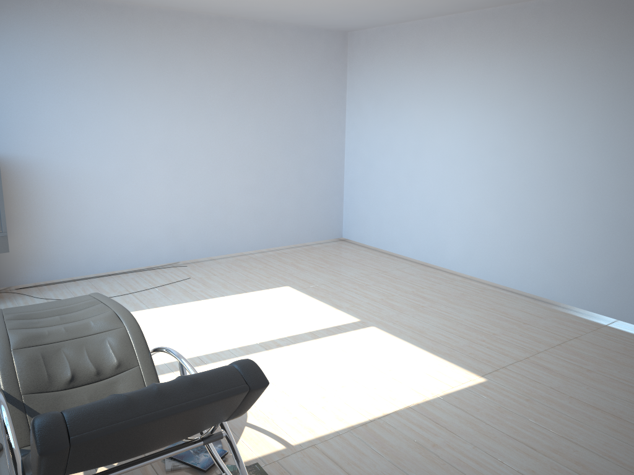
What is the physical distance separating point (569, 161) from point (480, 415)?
2891 millimetres

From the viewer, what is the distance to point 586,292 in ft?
17.1

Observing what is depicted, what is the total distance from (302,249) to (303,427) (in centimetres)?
442

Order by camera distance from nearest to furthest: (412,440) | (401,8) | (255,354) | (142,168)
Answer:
(412,440) < (255,354) < (401,8) < (142,168)

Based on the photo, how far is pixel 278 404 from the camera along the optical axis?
3528 millimetres

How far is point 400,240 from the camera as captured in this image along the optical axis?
7.19 metres

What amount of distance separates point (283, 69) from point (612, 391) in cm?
521

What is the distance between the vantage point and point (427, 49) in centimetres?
645

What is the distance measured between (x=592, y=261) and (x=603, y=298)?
1.16ft

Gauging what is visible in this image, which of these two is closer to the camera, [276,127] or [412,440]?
[412,440]

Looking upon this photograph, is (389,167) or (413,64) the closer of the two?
(413,64)

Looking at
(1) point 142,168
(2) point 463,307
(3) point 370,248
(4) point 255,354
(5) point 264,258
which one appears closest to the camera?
(4) point 255,354

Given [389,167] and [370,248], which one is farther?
[370,248]

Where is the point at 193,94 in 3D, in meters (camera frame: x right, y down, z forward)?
(-1.44, -1.67, 6.42)

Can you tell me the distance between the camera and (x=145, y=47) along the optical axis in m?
6.00

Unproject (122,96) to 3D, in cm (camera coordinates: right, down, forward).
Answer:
(-211, -153, 596)

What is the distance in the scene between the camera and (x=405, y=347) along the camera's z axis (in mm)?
4438

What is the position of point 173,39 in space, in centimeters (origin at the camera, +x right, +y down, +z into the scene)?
(-161, -223, 617)

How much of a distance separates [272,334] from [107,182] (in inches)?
109

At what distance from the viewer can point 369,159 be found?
749 cm

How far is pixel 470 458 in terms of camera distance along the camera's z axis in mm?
3007

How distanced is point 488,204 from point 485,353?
2163mm

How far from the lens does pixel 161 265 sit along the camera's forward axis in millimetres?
6584
